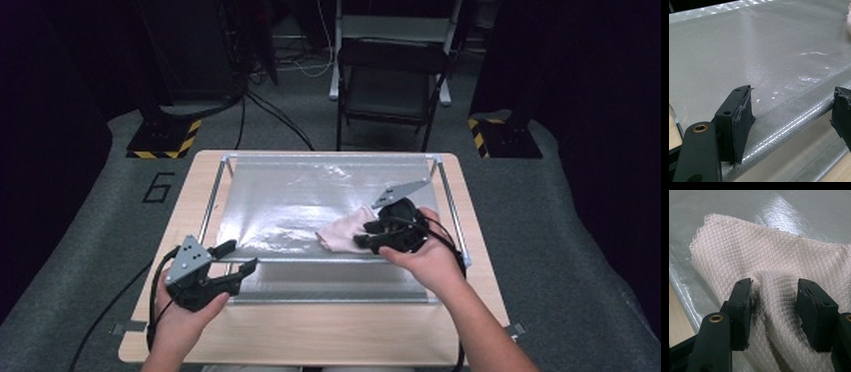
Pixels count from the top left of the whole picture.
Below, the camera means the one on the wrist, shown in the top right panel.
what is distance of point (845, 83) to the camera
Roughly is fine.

Around 5 in

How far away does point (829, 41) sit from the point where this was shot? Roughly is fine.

Around 8 in

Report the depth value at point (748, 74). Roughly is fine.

Around 7 in

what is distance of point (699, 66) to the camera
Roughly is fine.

Around 8 in

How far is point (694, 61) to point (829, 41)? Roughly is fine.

Around 7 in

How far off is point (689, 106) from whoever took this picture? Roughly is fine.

Around 5 in

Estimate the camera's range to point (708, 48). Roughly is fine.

Around 8 in

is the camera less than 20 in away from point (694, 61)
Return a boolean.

True

